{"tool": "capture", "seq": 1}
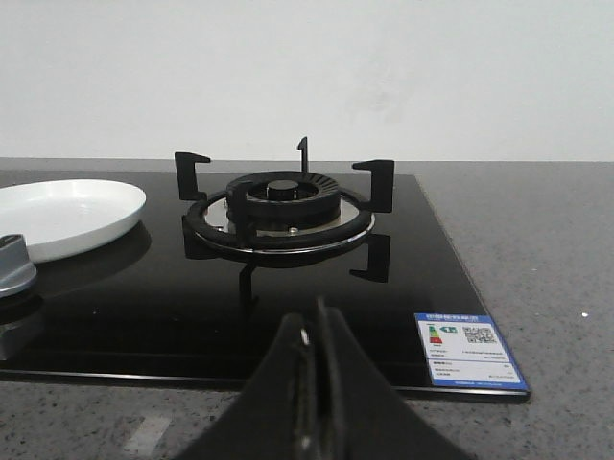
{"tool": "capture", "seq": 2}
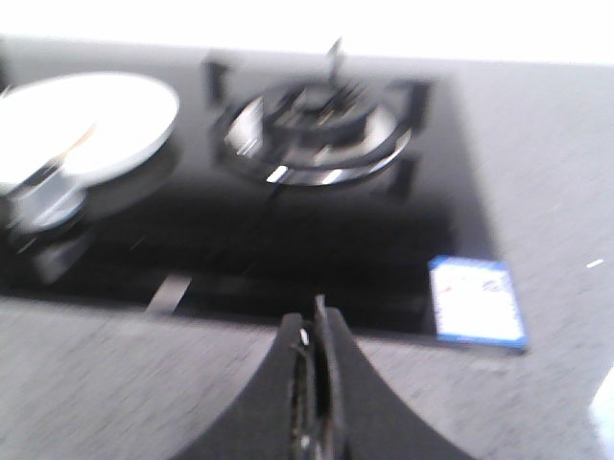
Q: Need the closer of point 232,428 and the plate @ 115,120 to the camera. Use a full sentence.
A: Comparing point 232,428 with the plate @ 115,120, the nearer to the camera is point 232,428.
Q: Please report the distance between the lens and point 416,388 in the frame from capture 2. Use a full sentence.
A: The distance between the lens and point 416,388 in the frame from capture 2 is 24.6 centimeters.
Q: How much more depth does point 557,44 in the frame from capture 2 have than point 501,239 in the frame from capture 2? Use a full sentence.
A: The front-to-back separation from point 501,239 in the frame from capture 2 back to point 557,44 in the frame from capture 2 is 31.2 centimeters.
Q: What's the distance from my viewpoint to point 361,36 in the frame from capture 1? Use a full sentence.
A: From the look of it, point 361,36 in the frame from capture 1 is 65.5 centimeters from the camera.
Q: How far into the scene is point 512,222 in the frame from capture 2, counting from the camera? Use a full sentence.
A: From the lens, point 512,222 in the frame from capture 2 is about 36.2 centimeters away.
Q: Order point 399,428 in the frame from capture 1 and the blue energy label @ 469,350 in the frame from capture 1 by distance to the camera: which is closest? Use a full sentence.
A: Weighing point 399,428 in the frame from capture 1 against the blue energy label @ 469,350 in the frame from capture 1 for camera distance, the nearer is point 399,428 in the frame from capture 1.
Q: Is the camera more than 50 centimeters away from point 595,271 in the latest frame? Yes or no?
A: no
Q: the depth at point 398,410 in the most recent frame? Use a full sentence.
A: The z-distance from the camera to point 398,410 in the most recent frame is 7.2 centimeters.
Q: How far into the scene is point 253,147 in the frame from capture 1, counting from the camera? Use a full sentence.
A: Point 253,147 in the frame from capture 1 sits 72.7 centimeters from the camera.
